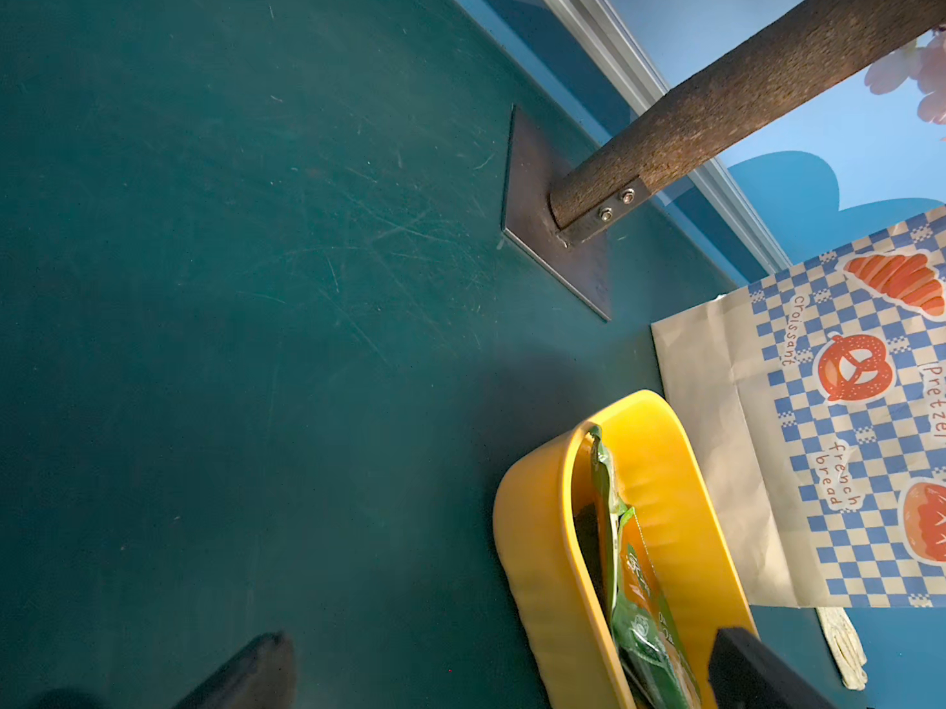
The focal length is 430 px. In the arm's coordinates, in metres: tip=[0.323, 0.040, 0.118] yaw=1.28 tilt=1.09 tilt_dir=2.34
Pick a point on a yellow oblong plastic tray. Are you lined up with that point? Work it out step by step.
Yellow oblong plastic tray: pixel (545, 491)
Going straight down, the gripper lands at: (315, 614)
Offset right in the picture ≈ 0.078 m
Offset up in the picture ≈ 0.046 m
Picture right, in the arm's axes = (cos(yaw), sin(yaw)) = (cos(1.28), sin(1.28)) = (0.287, 0.958)
Picture up, in the arm's axes = (-sin(yaw), cos(yaw)) = (-0.958, 0.287)
Move = offset right · picture right + offset up · picture up = 0.078 · (0.287, 0.958) + 0.046 · (-0.958, 0.287) = (-0.022, 0.088) m
Goal = tip + move = (0.323, 0.040) + (-0.022, 0.088) = (0.301, 0.128) m
Length of the move = √((-0.022)² + 0.088²) = 0.091 m
Lined up (within 0.02 m)? 0.091 ≥ 0.02, so no
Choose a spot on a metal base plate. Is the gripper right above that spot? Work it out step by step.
Metal base plate: pixel (537, 165)
Going straight down, the gripper lands at: (315, 614)
Offset right in the picture ≈ 0.125 m
Offset up in the picture ≈ 0.310 m
Picture right, in the arm's axes = (cos(yaw), sin(yaw)) = (cos(1.28), sin(1.28)) = (0.287, 0.958)
Picture up, in the arm's axes = (-sin(yaw), cos(yaw)) = (-0.958, 0.287)
Move = offset right · picture right + offset up · picture up = 0.125 · (0.287, 0.958) + 0.310 · (-0.958, 0.287) = (-0.261, 0.209) m
Goal = tip + move = (0.323, 0.040) + (-0.261, 0.209) = (0.062, 0.249) m
Length of the move = √((-0.261)² + 0.209²) = 0.334 m
Lined up (within 0.02 m)? 0.334 ≥ 0.02, so no
